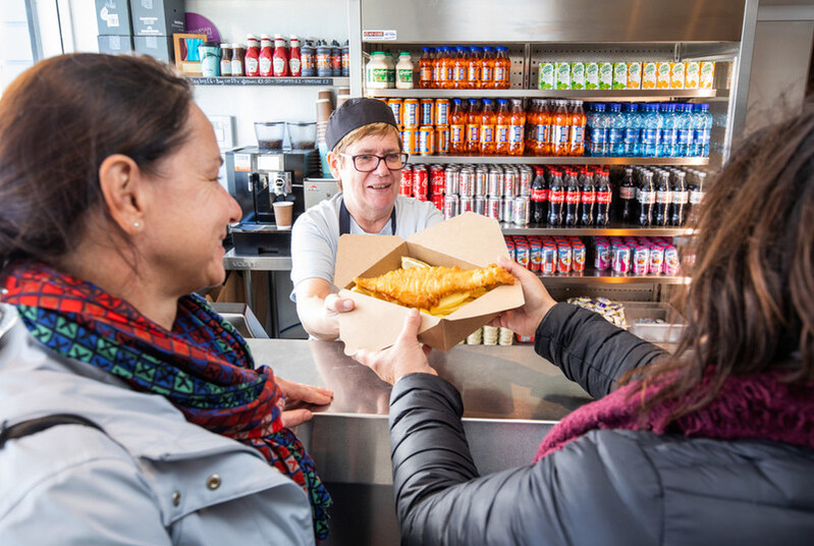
Distance from camera to the coca-cola bottle at (572,199): does it exceed 1.3m? Answer in JSON.

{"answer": true}

What depth does the camera see the spot at pixel (529,233) at (m)? Answer in JSON.

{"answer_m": 2.88}

Depth-wise, which is further back, the black baseball cap at (357,118) or the fried fish fillet at (433,284)? Answer in JSON.

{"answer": "black baseball cap"}

